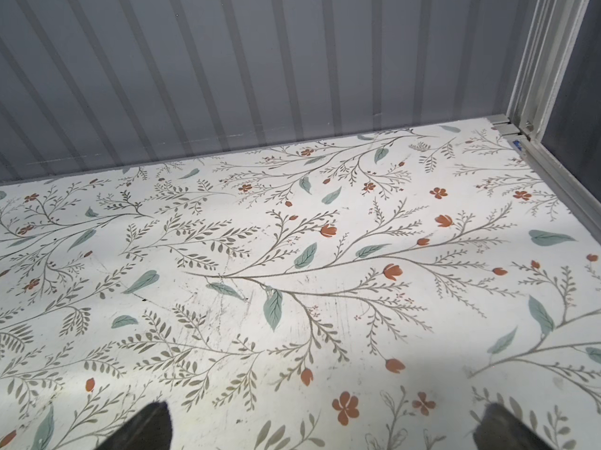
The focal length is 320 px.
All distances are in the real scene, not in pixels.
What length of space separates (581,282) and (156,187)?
43.9cm

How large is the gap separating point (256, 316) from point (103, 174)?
0.34 meters

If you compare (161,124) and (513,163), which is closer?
(513,163)

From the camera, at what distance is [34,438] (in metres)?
0.21

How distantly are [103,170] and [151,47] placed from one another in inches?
6.83

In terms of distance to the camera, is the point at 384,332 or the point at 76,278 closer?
the point at 384,332

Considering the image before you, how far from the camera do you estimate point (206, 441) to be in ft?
0.61

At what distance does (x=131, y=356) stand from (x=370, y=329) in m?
0.18

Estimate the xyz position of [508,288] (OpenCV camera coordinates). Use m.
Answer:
(0.153, 0.044, 0.219)

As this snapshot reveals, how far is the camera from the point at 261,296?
0.846 ft

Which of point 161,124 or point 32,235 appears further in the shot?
point 161,124

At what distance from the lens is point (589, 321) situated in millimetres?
190

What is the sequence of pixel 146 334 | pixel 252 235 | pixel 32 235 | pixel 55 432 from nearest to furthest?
1. pixel 55 432
2. pixel 146 334
3. pixel 252 235
4. pixel 32 235

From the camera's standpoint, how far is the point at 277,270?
275 mm

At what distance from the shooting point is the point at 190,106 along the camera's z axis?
456 millimetres

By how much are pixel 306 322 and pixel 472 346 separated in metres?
0.11

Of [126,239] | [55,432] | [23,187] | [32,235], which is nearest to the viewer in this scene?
[55,432]

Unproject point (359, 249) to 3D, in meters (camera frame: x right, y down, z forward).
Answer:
(0.053, 0.021, 0.275)

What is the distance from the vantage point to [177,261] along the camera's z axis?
30.8cm

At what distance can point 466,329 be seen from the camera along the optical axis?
0.667 ft

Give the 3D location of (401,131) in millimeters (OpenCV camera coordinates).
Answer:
(132, -114, 409)

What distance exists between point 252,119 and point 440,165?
0.26 meters

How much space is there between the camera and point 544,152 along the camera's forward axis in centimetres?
37.7
